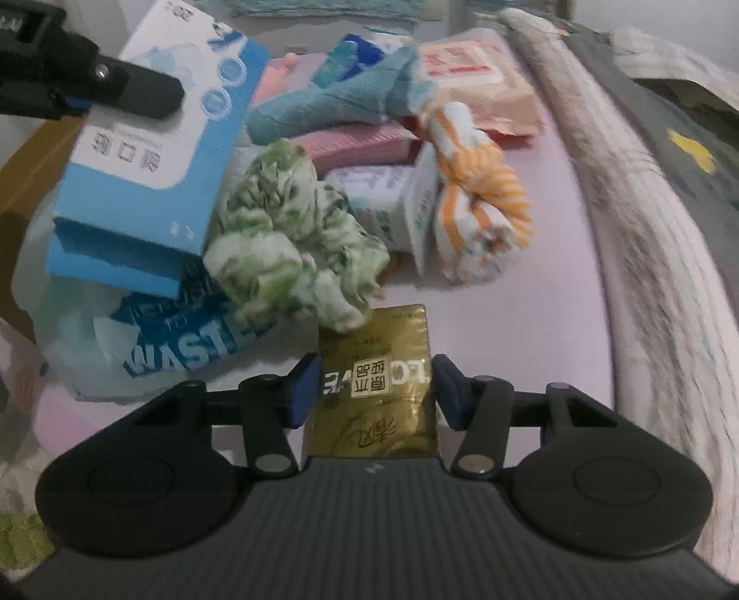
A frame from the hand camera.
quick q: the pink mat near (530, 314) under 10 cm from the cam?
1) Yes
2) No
2)
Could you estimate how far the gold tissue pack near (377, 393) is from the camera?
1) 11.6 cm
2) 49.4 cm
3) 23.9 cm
1)
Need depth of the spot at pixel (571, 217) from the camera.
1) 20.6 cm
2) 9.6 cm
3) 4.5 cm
1)
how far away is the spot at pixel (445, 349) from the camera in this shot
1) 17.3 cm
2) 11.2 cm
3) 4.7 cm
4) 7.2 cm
1)
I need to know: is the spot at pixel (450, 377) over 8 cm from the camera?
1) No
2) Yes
2)
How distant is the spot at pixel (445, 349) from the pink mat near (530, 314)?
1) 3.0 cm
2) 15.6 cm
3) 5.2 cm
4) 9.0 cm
3)
